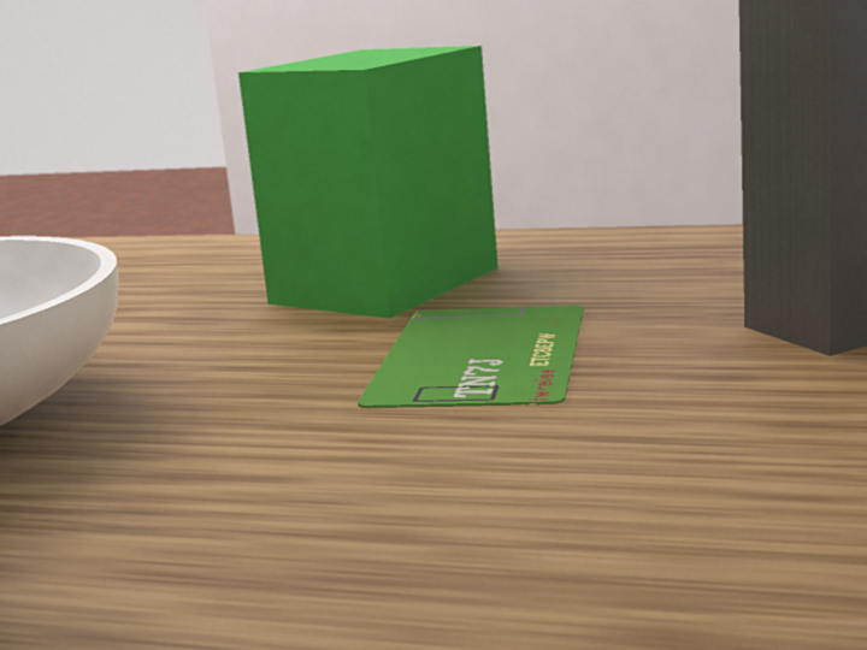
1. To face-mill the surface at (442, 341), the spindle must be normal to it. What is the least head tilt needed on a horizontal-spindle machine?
Approx. 90 deg
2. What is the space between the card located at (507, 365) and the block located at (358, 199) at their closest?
Approx. 6 mm
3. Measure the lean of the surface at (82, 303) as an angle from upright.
Approx. 2 deg
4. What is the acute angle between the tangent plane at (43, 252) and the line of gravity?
Approx. 2 deg
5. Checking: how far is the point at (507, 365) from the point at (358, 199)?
Approx. 84 mm
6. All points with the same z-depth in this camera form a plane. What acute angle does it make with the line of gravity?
Approx. 17 deg
